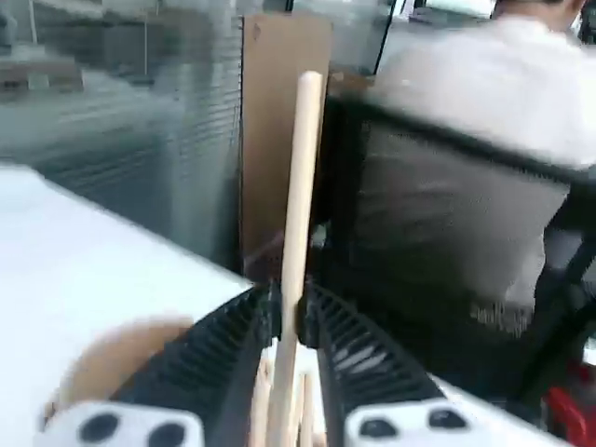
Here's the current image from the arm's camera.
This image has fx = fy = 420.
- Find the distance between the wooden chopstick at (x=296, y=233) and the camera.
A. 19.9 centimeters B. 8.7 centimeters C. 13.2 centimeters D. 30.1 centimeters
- C
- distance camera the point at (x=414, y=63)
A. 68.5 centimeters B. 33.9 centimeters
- A
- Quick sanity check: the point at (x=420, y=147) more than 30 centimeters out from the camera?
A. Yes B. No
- A
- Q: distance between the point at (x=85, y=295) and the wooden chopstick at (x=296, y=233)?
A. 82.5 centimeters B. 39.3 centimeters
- B
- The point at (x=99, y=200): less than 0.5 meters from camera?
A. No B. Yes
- A
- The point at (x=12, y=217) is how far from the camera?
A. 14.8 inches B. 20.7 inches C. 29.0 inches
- B
